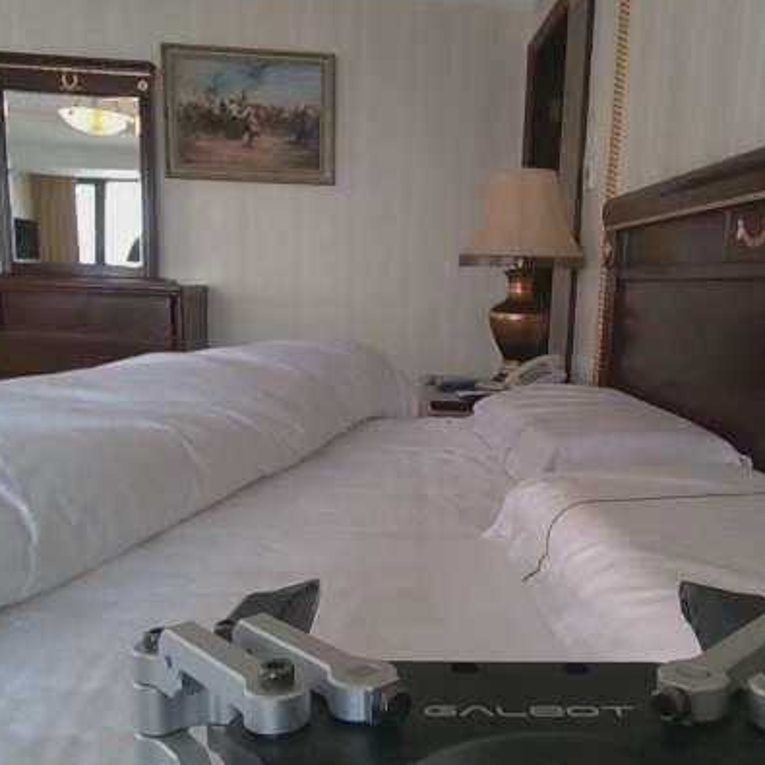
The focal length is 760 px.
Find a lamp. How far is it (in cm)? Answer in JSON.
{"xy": [523, 233], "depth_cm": 247.5}
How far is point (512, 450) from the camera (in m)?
1.516
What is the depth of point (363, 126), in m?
3.719
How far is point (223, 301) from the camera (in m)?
3.799
